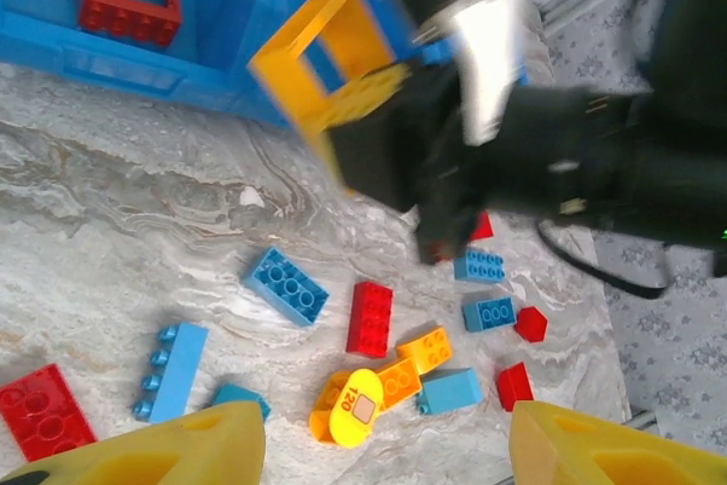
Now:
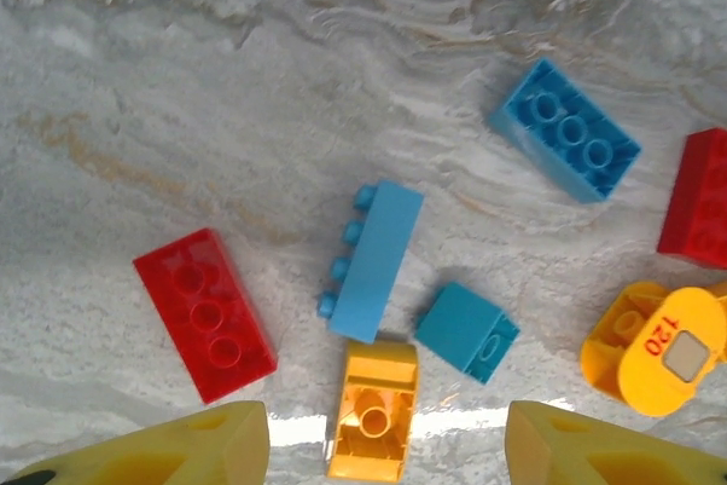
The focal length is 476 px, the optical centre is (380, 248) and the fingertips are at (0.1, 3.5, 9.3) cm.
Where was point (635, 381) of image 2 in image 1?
[340, 429]
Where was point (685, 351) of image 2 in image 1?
[363, 406]
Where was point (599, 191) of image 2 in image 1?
[309, 319]
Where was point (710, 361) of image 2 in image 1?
[376, 409]
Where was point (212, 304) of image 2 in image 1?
[56, 419]
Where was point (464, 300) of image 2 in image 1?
[234, 395]
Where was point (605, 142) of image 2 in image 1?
[309, 291]
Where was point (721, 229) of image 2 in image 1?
[375, 335]
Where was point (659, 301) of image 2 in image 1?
[347, 379]
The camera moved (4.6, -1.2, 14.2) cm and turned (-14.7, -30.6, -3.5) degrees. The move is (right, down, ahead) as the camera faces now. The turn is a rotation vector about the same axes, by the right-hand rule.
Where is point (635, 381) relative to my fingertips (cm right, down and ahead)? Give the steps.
Match in image 1: (340, 429)
Lens distortion: small
Corrected for the turn = (340, 429) rotated by (14.7, 30.6, 3.5) degrees = (597, 312)
Shift in y = 312 - 381 = -69 px
Pixels from centre = 312 - 248 = 64 px
Depth = (focal length * move down - pixels from centre * move ahead) / shift = (476 * (-1.2) - 64 * 14.2) / (-69) = (-571.2 - 908.8) / (-69) = -1480 / (-69) = 21.4 cm
Right of the camera = (x - centre x) * depth / focal length = (635 - 380) * 21.4 / 476 = 11.5 cm
Down from the camera = (y - centre y) * depth / focal length = (381 - 248) * 21.4 / 476 = 6.0 cm
Offset = (right, down, depth) - fingertips = (11.5, 6.0, 21.4) - (0.1, 3.5, 9.3) = (11.4, 2.5, 12.1) cm
Between the fingers? no
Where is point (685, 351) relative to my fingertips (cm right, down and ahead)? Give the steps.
Match in image 1: (363, 406)
Lens distortion: too large to triangulate
Depth by eye: about 21.0 cm
Right of the camera: about 13.7 cm
Down from the camera: about 4.6 cm
Offset = (right, down, depth) - fingertips = (13.7, 4.6, 21.0) - (0.1, 3.5, 9.3) = (13.6, 1.1, 11.7) cm
Between the fingers? no
